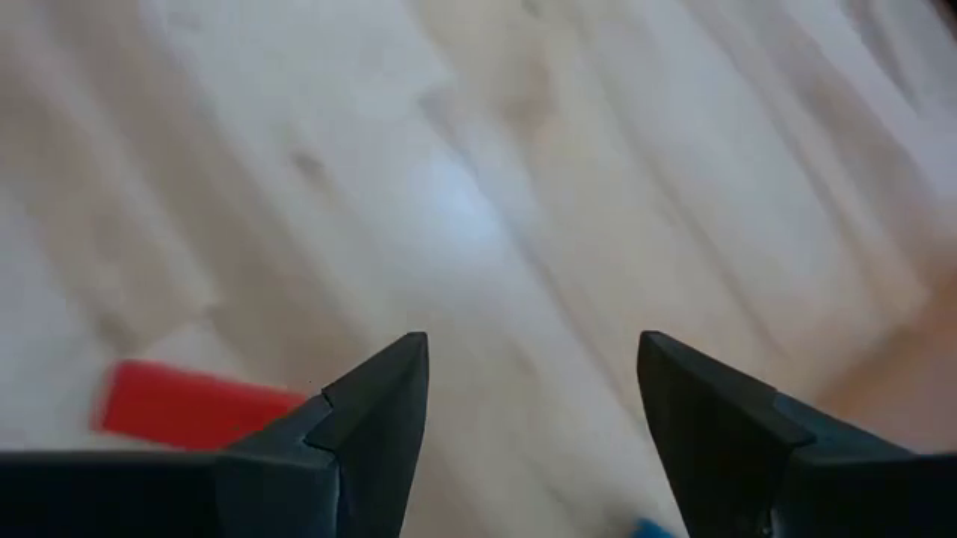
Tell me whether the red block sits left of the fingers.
yes
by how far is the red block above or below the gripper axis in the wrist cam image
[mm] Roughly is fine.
down: 57 millimeters
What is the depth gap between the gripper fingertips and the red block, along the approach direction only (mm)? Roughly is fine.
57 millimeters
